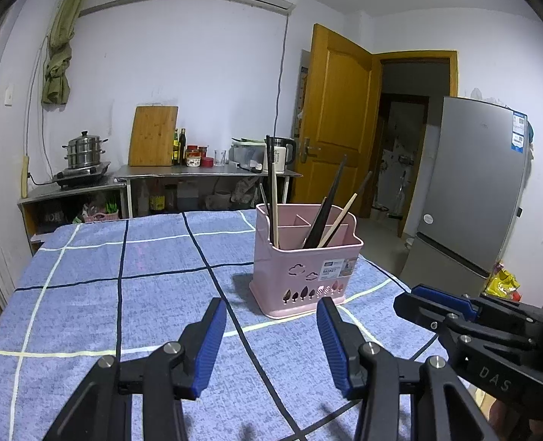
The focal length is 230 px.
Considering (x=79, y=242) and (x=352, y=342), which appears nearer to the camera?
(x=352, y=342)

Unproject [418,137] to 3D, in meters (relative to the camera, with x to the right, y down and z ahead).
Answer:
(2.176, -1.286, 2.833)

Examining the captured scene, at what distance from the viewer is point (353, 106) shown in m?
1.696

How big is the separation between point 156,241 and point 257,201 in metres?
1.391

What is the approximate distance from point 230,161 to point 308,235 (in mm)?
1538

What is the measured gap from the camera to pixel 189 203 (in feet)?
5.245

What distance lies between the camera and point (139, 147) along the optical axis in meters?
1.378

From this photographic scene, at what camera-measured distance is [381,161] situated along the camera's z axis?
3.355 meters

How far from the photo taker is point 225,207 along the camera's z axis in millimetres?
1687

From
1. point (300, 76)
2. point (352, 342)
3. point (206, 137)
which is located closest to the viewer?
point (352, 342)

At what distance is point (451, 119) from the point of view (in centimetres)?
81.7

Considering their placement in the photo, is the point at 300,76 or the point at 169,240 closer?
the point at 169,240

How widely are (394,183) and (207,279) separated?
4.071 meters

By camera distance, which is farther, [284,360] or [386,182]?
[386,182]

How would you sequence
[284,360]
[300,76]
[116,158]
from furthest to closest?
[300,76], [116,158], [284,360]

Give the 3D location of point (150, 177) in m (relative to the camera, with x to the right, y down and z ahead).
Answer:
(-0.646, -0.247, 1.130)

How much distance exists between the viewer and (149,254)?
0.420m

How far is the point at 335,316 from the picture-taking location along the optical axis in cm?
9.1

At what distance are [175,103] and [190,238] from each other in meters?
1.377

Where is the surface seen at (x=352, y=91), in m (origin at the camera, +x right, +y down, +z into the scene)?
(0.661, -1.081, 1.637)

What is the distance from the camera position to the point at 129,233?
492mm

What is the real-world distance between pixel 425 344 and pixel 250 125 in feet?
5.903

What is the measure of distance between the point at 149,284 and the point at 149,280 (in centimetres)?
1.3
